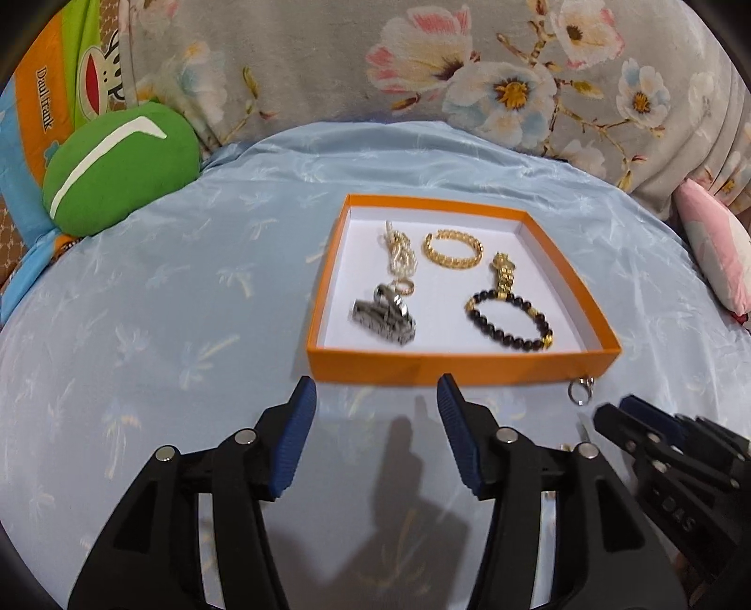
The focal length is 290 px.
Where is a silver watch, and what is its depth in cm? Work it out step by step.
Position in the image: (385, 317)
Edge pixels: (367, 300), (415, 328)
Size in pixels = sqrt((415 - 367)^2 + (328 - 300)^2) = 56 px
Physical size ≈ 3.7 cm
Depth = focal length * physical size / size in pixels = 290 * 3.7 / 56 = 19.2 cm
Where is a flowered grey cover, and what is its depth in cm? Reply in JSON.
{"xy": [423, 61], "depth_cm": 35.2}
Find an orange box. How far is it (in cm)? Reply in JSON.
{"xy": [465, 369], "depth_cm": 14.9}
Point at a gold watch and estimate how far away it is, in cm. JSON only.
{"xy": [503, 272], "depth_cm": 23.7}
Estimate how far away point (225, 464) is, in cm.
6.2
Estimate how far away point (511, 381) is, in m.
0.159
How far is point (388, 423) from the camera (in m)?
0.145
